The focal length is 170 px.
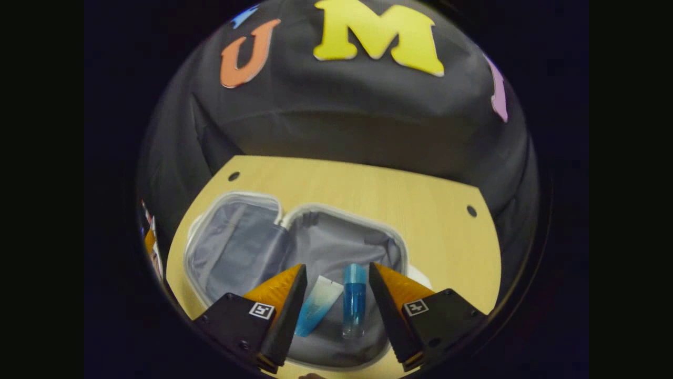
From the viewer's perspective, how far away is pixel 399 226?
1.170 feet

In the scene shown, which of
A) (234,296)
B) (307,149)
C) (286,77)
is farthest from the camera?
(307,149)

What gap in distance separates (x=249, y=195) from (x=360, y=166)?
14.03 inches

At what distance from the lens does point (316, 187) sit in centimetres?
46.4

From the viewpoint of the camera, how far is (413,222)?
0.361m

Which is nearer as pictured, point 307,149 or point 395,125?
point 395,125

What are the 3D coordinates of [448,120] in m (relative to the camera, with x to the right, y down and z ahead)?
(0.297, -0.221, 0.333)

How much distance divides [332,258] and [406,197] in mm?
272

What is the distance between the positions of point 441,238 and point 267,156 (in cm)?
66.4

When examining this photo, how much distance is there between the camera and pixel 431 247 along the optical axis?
307 millimetres

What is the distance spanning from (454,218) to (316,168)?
0.450m

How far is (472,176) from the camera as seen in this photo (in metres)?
0.433

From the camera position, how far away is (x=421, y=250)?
30.3 centimetres

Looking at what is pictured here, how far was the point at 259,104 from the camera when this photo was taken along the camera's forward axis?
47.2 centimetres

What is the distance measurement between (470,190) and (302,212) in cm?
53.6

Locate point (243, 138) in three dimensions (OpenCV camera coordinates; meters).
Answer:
(-0.419, -0.272, 0.606)

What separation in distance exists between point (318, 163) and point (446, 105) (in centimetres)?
45.0

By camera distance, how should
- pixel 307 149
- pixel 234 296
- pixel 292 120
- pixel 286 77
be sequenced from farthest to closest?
pixel 307 149 > pixel 292 120 > pixel 286 77 > pixel 234 296

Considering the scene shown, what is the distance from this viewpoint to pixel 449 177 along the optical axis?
47.7cm

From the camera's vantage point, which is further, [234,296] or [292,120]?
[292,120]

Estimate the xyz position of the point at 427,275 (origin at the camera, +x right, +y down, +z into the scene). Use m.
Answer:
(0.177, 0.187, 0.259)

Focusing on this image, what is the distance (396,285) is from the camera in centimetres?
9.4

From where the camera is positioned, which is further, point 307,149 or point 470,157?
point 307,149
